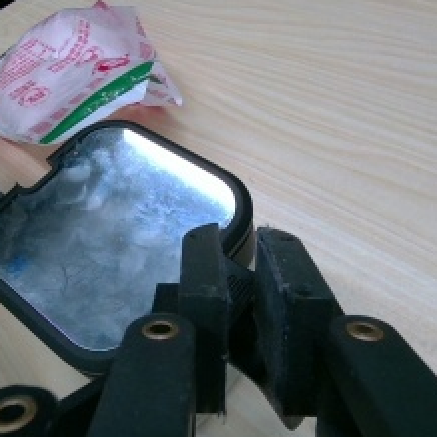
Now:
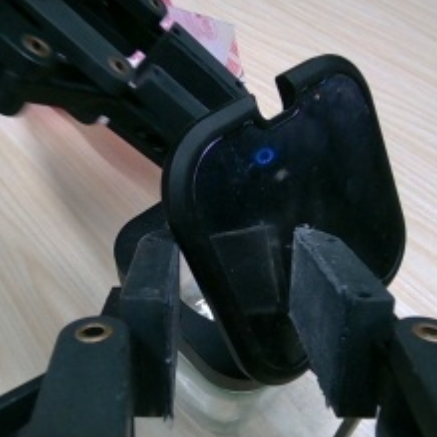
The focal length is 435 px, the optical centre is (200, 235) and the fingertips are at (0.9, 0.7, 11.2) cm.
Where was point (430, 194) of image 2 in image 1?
[399, 123]
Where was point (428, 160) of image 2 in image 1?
[394, 87]
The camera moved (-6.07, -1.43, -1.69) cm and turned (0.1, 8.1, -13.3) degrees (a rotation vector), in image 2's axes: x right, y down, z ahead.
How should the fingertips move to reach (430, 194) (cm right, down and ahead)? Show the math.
In image 1: (399, 123)
Lens distortion: small
Without the rotation = (399, 123) rotated by (-0.1, -8.1, 13.3) degrees = (348, 169)
Parallax in x = 348 - 430 = -82 px
Pixels from centre = 348 - 200 = 148 px
Depth = (focal length * move right - pixels from centre * move ahead) / parallax = (435 * (-6.07) - 148 * (-1.69)) / (-82) = (-2640.45 - (-250.12)) / (-82) = -2390.33 / (-82) = 29.2 cm
Right of the camera = (x - centre x) * depth / focal length = (430 - 200) * 29.2 / 435 = 15.4 cm
Down from the camera = (y - centre y) * depth / focal length = (194 - 235) * 29.2 / 435 = -2.8 cm
Offset = (right, down, depth) - fingertips = (15.4, -2.8, 29.2) - (0.9, 0.7, 11.2) = (14.5, -3.5, 18.0) cm
Between the fingers? no
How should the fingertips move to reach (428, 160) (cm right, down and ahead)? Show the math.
In image 1: (394, 87)
Lens distortion: small
Without the rotation = (394, 87) rotated by (-0.1, -8.1, 13.3) degrees = (351, 135)
Parallax in x = 351 - 428 = -77 px
Pixels from centre = 351 - 200 = 151 px
Depth = (focal length * move right - pixels from centre * move ahead) / parallax = (435 * (-6.07) - 151 * (-1.69)) / (-77) = (-2640.45 - (-255.19)) / (-77) = -2385.26 / (-77) = 31.0 cm
Right of the camera = (x - centre x) * depth / focal length = (428 - 200) * 31.0 / 435 = 16.2 cm
Down from the camera = (y - centre y) * depth / focal length = (160 - 235) * 31.0 / 435 = -5.3 cm
Offset = (right, down, depth) - fingertips = (16.2, -5.3, 31.0) - (0.9, 0.7, 11.2) = (15.3, -6.0, 19.8) cm
Between the fingers? no
